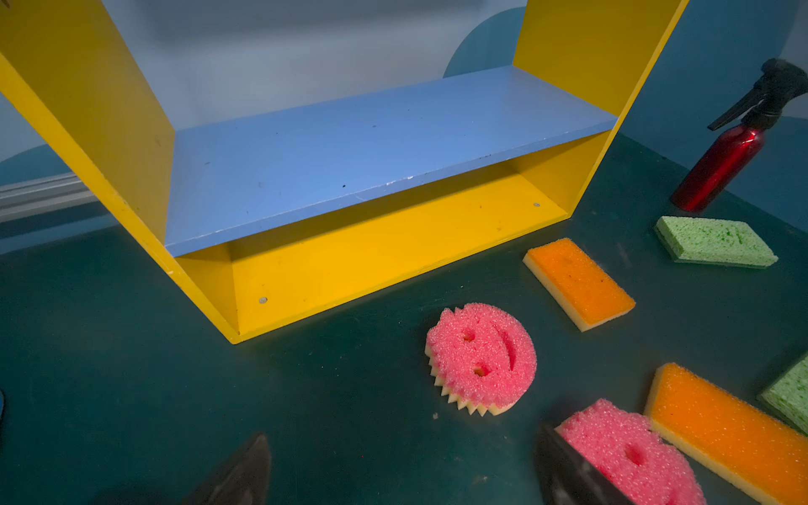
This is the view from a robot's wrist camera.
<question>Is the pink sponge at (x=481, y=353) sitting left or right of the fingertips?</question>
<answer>right</answer>
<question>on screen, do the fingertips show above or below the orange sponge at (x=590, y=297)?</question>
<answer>below</answer>
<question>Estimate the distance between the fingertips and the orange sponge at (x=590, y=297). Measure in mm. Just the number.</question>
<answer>333</answer>
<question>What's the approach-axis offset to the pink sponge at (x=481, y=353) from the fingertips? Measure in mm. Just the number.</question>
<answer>152</answer>
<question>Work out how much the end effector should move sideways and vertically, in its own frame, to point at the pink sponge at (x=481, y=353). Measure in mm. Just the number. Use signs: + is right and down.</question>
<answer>84, 95</answer>
